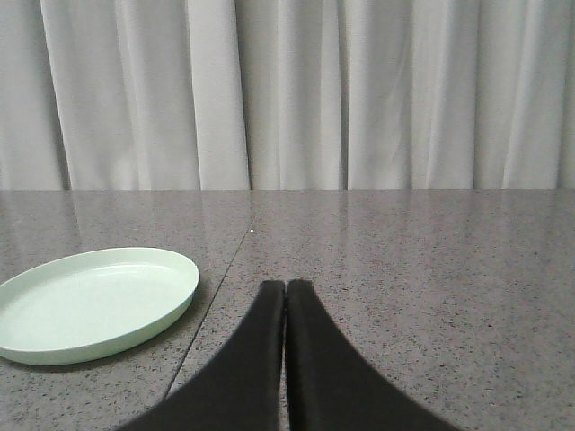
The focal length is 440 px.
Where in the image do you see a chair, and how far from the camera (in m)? I don't see the chair anywhere in the frame.
depth of the surface at x=217, y=313
Answer in m. 0.380m
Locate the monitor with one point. I don't see any monitor in this image.
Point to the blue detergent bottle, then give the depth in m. This photo doesn't show any blue detergent bottle.
Where in the image do you see a plate, and how far from the camera (in m)? x=94, y=303, 0.409m
Which has more distance from the camera: the surface at x=558, y=241 or the surface at x=103, y=290? the surface at x=558, y=241
